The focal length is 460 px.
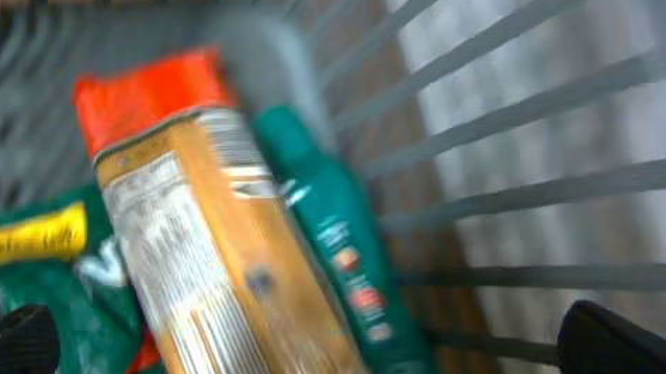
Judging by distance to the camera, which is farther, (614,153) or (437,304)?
(437,304)

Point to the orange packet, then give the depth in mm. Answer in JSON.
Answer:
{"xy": [219, 276], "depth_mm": 206}

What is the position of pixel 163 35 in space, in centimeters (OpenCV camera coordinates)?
(-11.6, -10.4, 30.5)

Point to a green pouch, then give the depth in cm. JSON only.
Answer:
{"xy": [346, 263], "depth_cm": 26.4}

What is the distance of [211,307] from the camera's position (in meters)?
0.204

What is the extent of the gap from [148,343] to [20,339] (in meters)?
0.162

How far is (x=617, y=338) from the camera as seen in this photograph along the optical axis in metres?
0.078

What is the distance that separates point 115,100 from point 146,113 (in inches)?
0.79

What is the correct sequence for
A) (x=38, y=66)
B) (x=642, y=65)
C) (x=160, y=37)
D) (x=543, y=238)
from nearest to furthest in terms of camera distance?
(x=642, y=65) → (x=543, y=238) → (x=38, y=66) → (x=160, y=37)

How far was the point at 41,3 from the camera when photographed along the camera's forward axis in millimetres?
263

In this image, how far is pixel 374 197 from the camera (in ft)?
1.001

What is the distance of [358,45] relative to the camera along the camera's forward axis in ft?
0.928

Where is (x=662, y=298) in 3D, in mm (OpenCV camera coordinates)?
(120, 41, 171)

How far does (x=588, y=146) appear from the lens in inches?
7.05

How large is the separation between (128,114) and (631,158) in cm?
22.1

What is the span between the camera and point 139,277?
0.689ft

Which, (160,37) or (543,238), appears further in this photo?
(160,37)

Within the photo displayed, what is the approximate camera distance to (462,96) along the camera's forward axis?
0.743 ft

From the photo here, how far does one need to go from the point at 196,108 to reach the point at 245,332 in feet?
0.361
